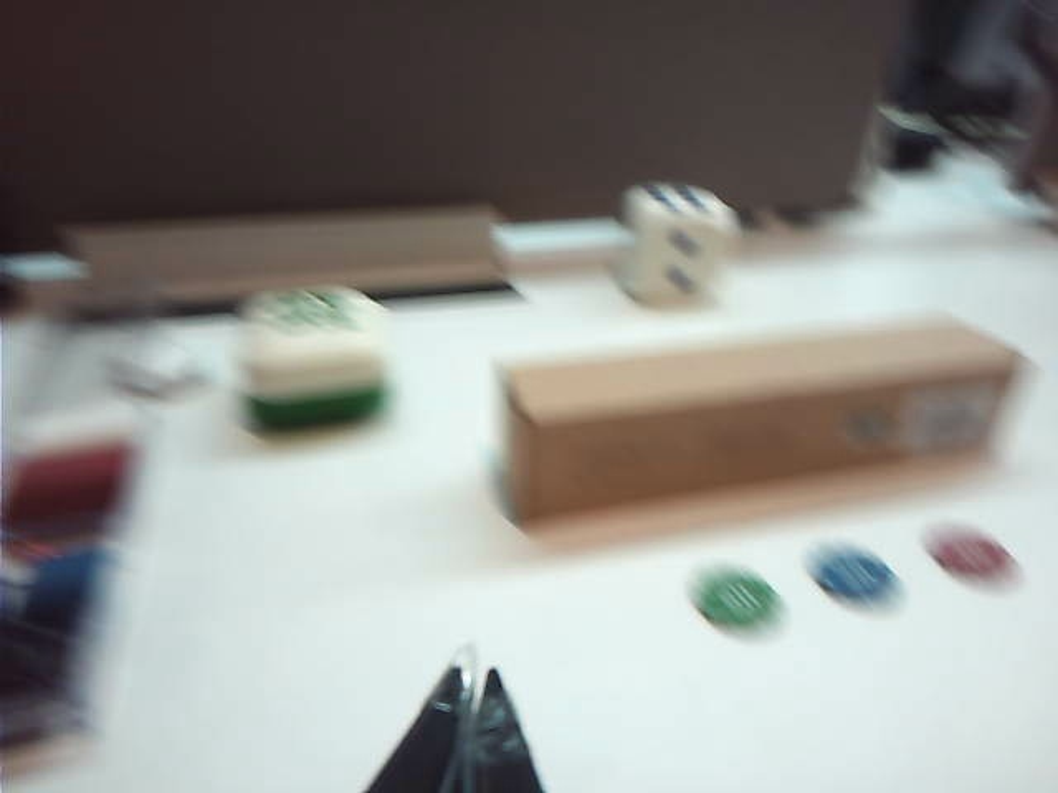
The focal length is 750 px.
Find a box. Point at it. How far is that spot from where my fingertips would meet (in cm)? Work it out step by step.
Where the fingertips would meet: pixel (469, 699), depth ≈ 9.5 cm
Box: pixel (604, 430), depth ≈ 36.6 cm
Ahead = object depth - fingertip depth = 36.6 - 9.5 = 27.1 cm
Right of the fingertips ≈ 3.9 cm
Down from the fingertips ≈ -2.2 cm
Straight-line distance = sqrt(ahead^2 + right^2 + down^2) = sqrt(27.1^2 + 3.9^2 + (-2.2)^2) = 27.5 cm
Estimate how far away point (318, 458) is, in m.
0.436
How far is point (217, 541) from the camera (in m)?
0.372
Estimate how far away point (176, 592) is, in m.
0.341
